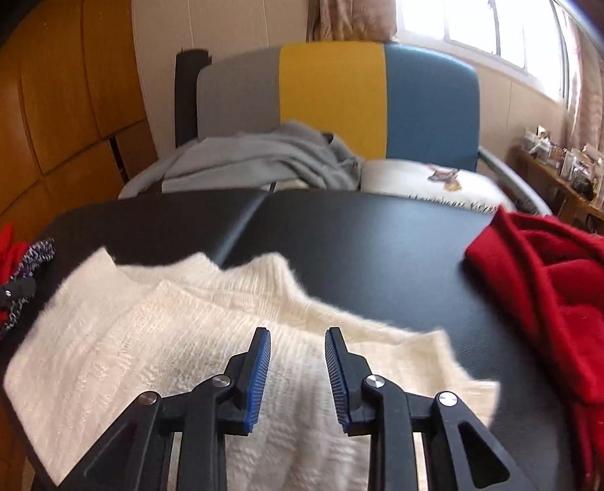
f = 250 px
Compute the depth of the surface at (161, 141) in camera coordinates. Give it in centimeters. 123 centimeters
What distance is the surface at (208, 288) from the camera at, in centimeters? 21 centimeters
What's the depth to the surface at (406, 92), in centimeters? 68 centimeters
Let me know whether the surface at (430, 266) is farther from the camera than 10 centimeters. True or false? true
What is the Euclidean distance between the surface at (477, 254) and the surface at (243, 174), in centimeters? 58 centimeters
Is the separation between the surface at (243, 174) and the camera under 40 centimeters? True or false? false
